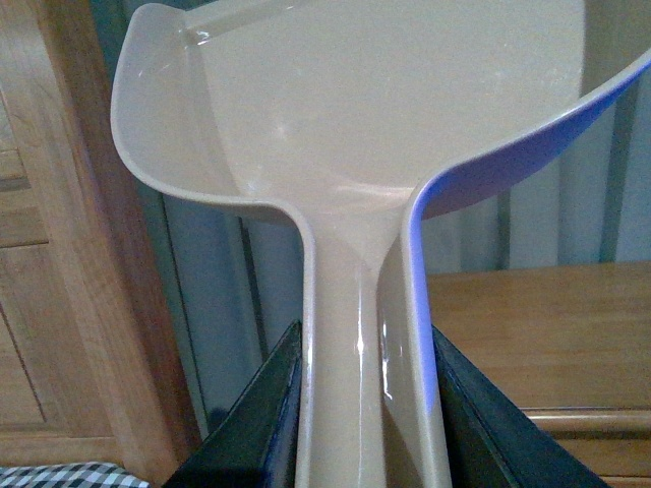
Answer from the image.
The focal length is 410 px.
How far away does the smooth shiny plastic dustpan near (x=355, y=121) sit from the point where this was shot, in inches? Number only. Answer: 7.5
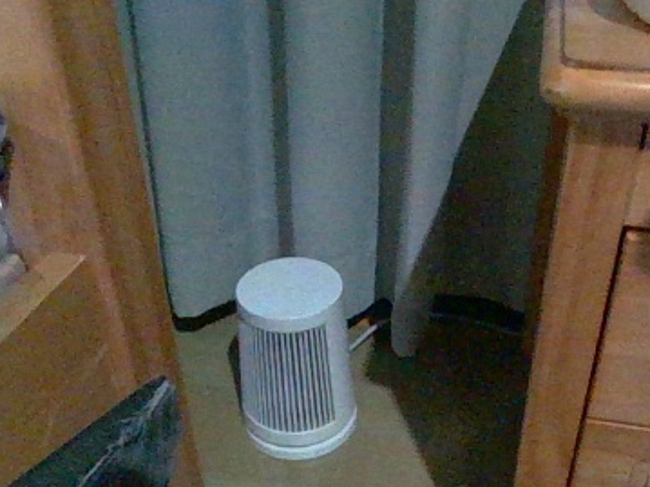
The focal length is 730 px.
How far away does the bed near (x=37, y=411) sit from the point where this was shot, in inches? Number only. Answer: 14.0
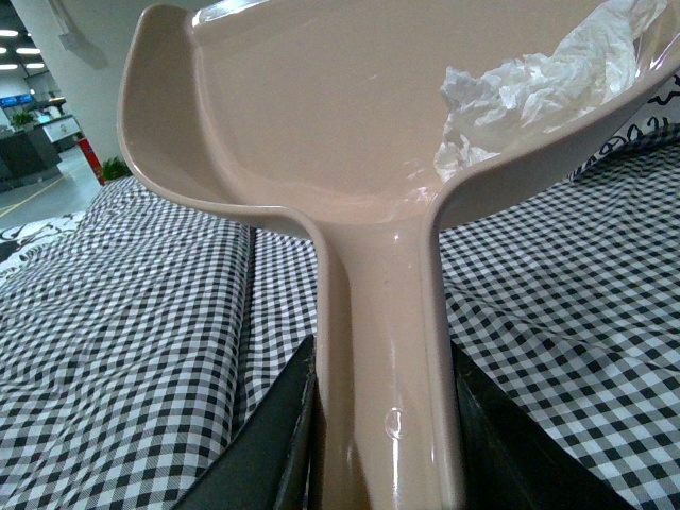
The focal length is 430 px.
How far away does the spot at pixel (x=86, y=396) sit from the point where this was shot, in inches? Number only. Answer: 18.7
